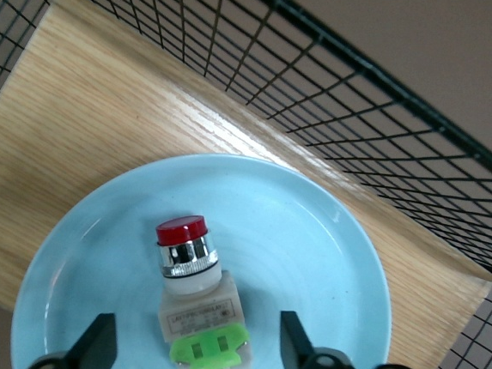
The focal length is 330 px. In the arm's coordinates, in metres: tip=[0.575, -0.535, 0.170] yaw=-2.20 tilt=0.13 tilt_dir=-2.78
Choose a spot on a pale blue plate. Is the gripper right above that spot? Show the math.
Pale blue plate: at (311, 247)
Spot straight below the gripper: (199, 324)
Gap right in the image ≈ 0.063 m
Gap up in the image ≈ 0.031 m
Image right, in the arm's axes = (cos(yaw), sin(yaw)) = (cos(-2.20), sin(-2.20)) = (-0.589, -0.808)
Image up, in the arm's axes = (-sin(yaw), cos(yaw)) = (0.808, -0.589)
Move = gap right × image right + gap up × image up = 0.063 × (-0.589, -0.808) + 0.031 × (0.808, -0.589) = (-0.012, -0.069) m
New position = tip + move = (0.575, -0.535) + (-0.012, -0.069) = (0.563, -0.604) m
Length of the move = √((-0.012)² + (-0.069)²) = 0.070 m
Lined up (within 0.02 m)? 0.070 ≥ 0.02, so no
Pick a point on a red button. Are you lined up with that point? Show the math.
Red button: at (195, 301)
Spot straight below the gripper: (199, 324)
Gap right in the image ≈ -0.002 m
Gap up in the image ≈ 0.017 m
Image right, in the arm's axes = (cos(yaw), sin(yaw)) = (cos(-2.20), sin(-2.20)) = (-0.589, -0.808)
Image up, in the arm's axes = (-sin(yaw), cos(yaw)) = (0.808, -0.589)
Move = gap right × image right + gap up × image up = -0.002 × (-0.589, -0.808) + 0.017 × (0.808, -0.589) = (0.015, -0.008) m
New position = tip + move = (0.575, -0.535) + (0.015, -0.008) = (0.590, -0.543) m
Length of the move = √(0.015² + (-0.008)²) = 0.017 m
Lined up (within 0.02 m)? 0.017 < 0.02, so yes
